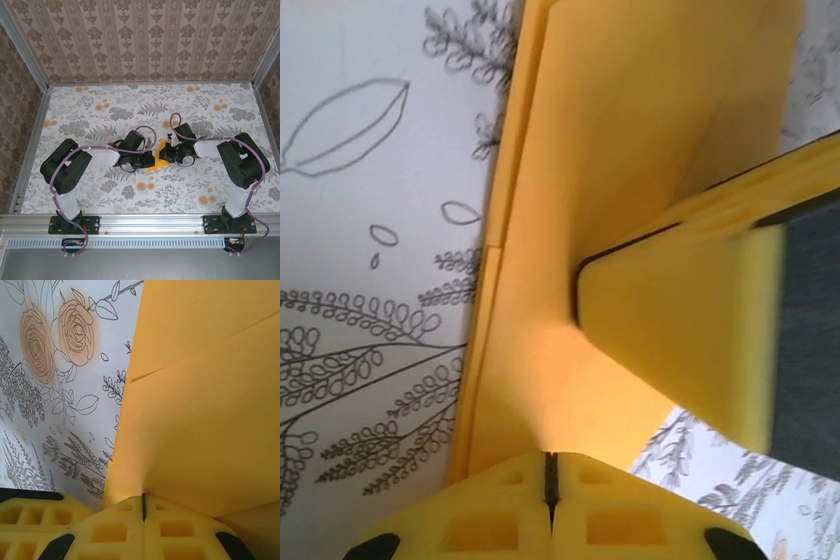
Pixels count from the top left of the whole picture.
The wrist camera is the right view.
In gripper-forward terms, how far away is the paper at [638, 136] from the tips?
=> 3.6 cm
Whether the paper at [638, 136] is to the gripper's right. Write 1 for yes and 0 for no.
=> 1
